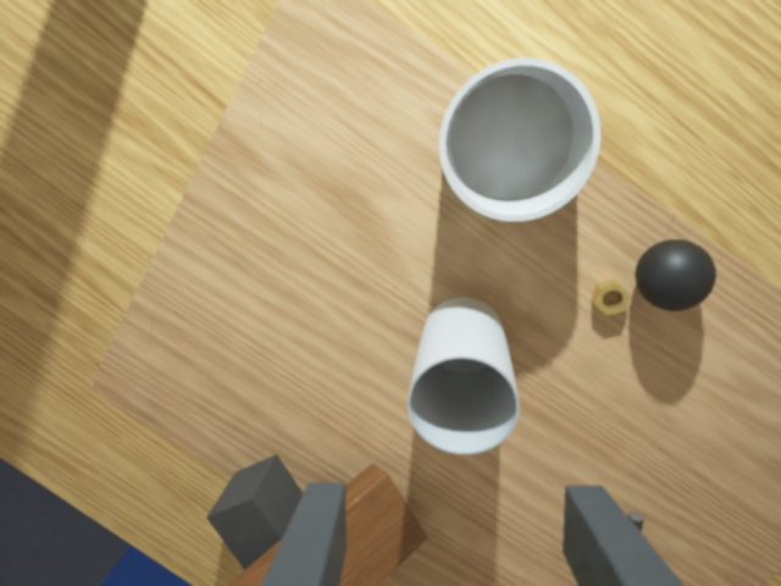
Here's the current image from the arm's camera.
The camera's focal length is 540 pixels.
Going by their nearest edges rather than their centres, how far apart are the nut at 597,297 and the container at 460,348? 59 millimeters
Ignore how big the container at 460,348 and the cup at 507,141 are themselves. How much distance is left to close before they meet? 63 millimeters
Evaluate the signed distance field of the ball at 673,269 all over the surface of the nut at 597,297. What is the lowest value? 7 millimeters
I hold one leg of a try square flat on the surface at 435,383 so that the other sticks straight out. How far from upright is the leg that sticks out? 89°
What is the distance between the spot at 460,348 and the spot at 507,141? 131 millimeters
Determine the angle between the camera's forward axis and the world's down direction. 20°
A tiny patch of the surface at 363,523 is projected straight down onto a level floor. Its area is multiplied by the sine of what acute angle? 51°
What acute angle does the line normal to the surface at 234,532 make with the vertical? 0°
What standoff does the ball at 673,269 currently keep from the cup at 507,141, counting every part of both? 65 millimeters
